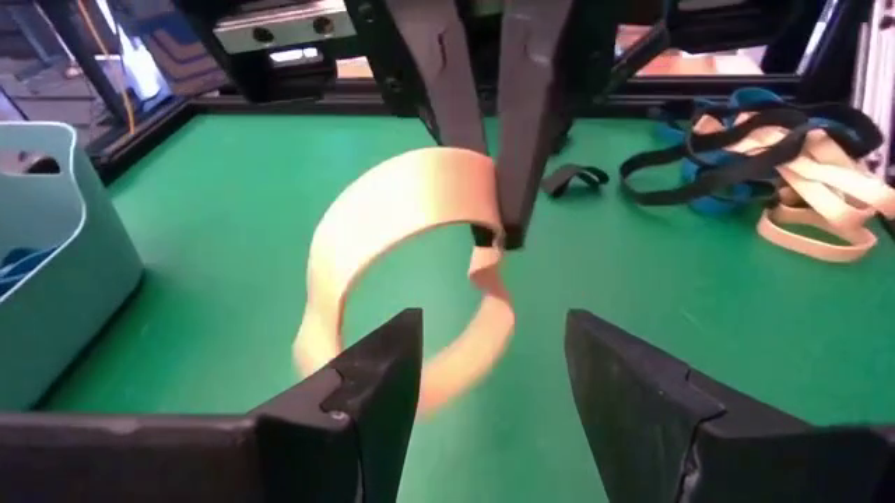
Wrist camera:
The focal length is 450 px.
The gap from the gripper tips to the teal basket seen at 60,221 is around 41.9 centimetres.
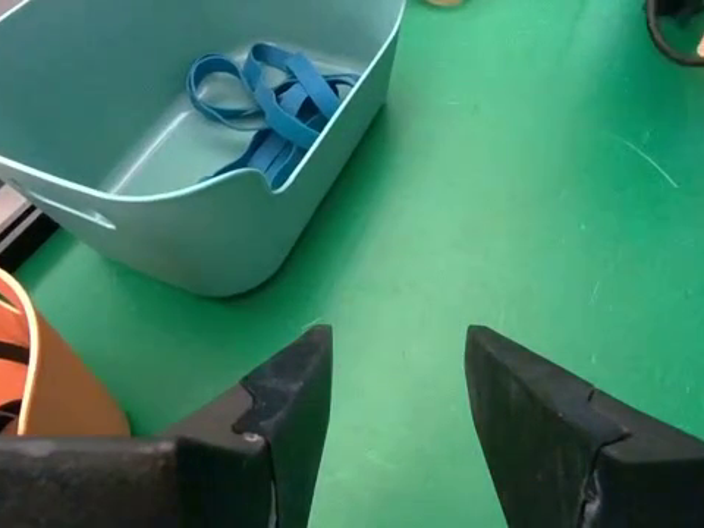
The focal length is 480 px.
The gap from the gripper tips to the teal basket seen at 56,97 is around 29.2 centimetres.
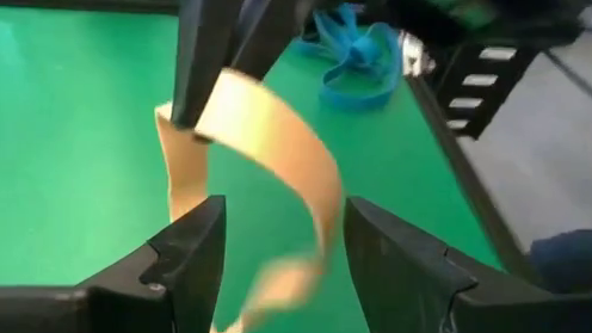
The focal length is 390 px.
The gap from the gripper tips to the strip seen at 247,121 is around 3.6 centimetres.
